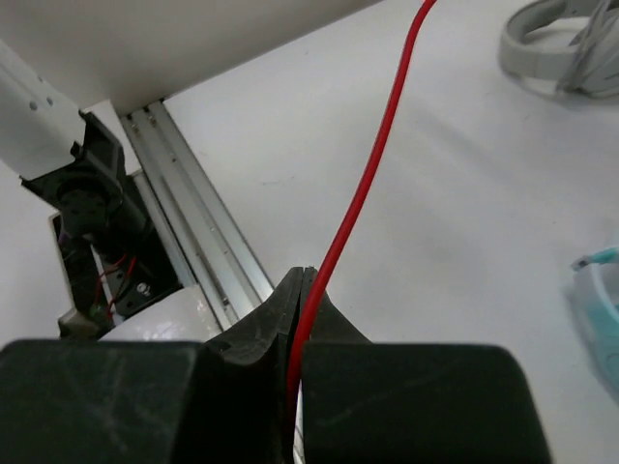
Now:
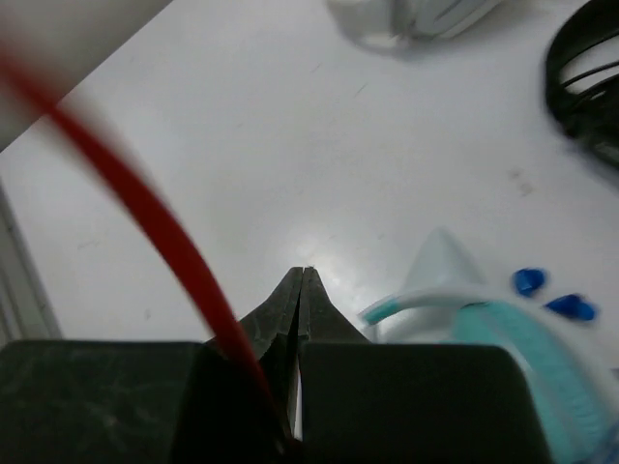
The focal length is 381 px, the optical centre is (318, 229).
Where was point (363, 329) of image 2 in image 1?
[546, 284]
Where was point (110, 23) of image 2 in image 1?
[285, 20]
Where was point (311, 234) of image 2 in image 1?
[494, 211]
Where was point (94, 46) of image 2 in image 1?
[265, 34]
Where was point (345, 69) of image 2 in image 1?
[512, 101]
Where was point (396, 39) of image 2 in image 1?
[555, 88]
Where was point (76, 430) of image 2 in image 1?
on the gripper
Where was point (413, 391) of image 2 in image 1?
on the gripper
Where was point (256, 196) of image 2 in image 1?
[441, 176]
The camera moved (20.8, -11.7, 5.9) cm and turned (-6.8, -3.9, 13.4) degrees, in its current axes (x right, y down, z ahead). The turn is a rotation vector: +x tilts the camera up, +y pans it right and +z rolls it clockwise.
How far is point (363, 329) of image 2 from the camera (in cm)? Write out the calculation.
In image 1: (546, 284)
Lens distortion: small
Without the rotation = (546, 284) rotated by (6.8, 3.9, -13.4) degrees = (584, 181)
Disparity in x = 584 - 363 = 221 px
Pixels from centre = 584 - 318 = 266 px
Depth = (focal length · move right - pixels from centre · move ahead) / disparity = (381 · 20.8 - 266 · 5.9) / 221 = (7924.8 - 1569.4) / 221 = 6355.4 / 221 = 28.8 cm
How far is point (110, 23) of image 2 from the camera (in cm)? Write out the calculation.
In image 1: (285, 20)
Lens distortion: small
Without the rotation = (285, 20) rotated by (6.8, 3.9, -13.4) degrees = (253, -29)
Disparity in x = 253 - 110 = 143 px
Pixels from centre = 253 - 318 = -65 px
Depth = (focal length · move right - pixels from centre · move ahead) / disparity = (381 · 20.8 - (-65) · 5.9) / 143 = (7924.8 - (-383.5)) / 143 = 8308.3 / 143 = 58.1 cm
